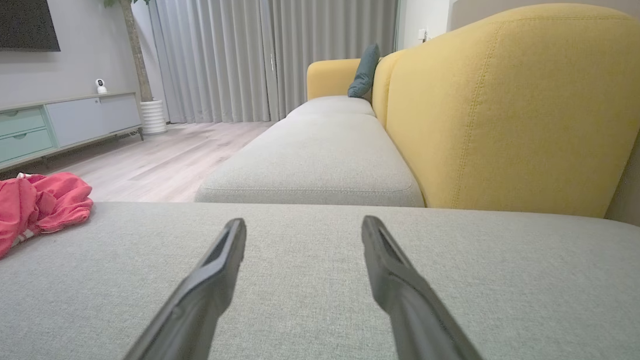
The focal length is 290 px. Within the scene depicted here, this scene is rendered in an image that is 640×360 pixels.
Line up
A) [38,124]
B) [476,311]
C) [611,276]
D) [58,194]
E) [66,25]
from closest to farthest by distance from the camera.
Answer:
[476,311] → [611,276] → [58,194] → [38,124] → [66,25]

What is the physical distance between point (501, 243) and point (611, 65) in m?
0.367

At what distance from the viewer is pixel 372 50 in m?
2.336

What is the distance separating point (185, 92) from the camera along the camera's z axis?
153.33 inches

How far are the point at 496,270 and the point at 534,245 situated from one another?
0.092 metres

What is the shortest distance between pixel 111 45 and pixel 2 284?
357.8 cm

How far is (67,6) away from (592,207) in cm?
370.4

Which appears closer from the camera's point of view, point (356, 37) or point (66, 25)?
point (66, 25)

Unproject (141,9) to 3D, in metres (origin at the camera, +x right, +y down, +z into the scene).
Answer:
(-2.138, -2.044, 3.400)

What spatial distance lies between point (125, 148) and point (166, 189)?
59.67 inches

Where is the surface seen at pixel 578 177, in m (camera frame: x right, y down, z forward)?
(0.458, -0.003, 0.529)

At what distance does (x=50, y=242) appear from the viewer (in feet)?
1.200

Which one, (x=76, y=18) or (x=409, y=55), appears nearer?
(x=409, y=55)

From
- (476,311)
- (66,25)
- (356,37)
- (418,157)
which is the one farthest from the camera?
(356,37)

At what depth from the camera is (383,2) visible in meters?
3.412

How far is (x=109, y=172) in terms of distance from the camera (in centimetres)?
195.0

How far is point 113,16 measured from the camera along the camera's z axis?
295.9cm

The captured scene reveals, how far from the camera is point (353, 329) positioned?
0.227 meters

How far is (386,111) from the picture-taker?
1672 mm

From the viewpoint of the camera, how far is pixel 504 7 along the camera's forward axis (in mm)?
1061

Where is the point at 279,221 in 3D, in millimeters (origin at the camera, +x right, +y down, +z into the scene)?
(-59, 60, 409)

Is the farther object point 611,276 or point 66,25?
point 66,25

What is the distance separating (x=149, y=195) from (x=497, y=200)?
5.215ft
